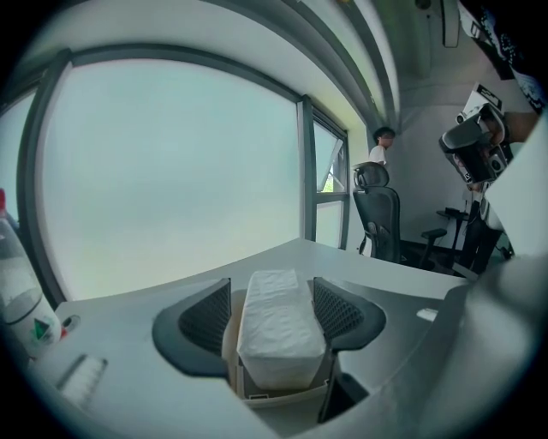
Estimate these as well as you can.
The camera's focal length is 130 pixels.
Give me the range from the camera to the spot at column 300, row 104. approximately 87 cm
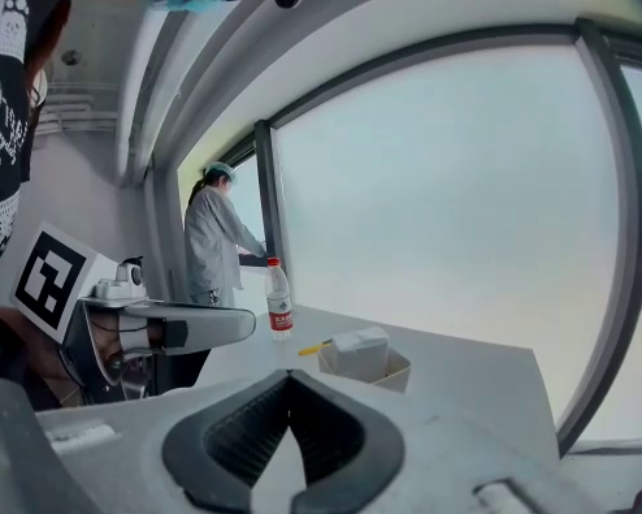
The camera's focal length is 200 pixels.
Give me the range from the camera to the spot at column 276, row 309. approximately 46 cm
